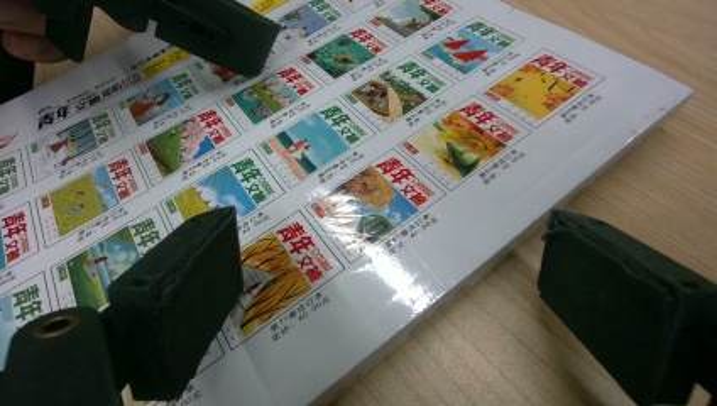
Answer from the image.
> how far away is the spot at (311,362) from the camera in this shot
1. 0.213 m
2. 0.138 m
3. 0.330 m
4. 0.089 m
4. 0.089 m
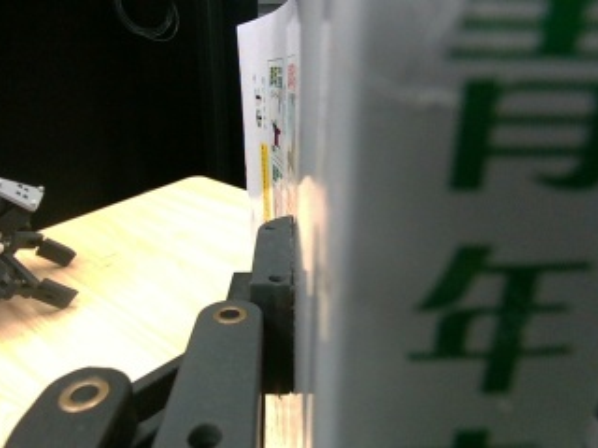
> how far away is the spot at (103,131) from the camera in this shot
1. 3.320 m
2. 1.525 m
2. 1.525 m
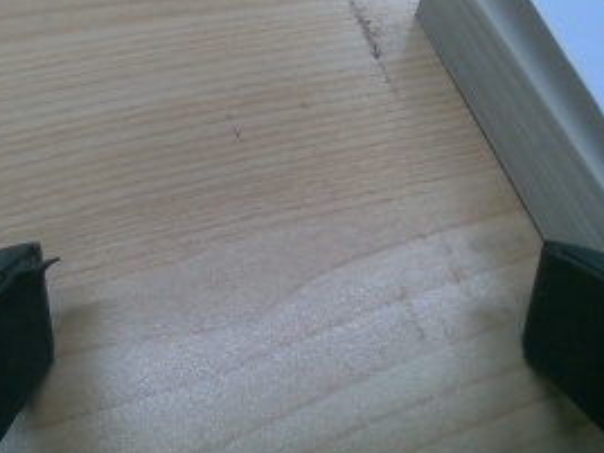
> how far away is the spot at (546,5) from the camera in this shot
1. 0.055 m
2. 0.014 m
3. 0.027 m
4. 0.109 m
4. 0.109 m
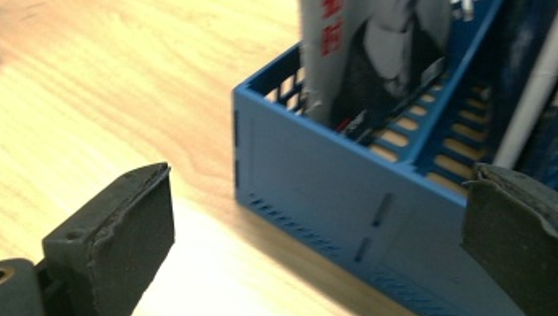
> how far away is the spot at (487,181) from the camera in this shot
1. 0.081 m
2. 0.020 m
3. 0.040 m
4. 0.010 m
1. 0.081 m
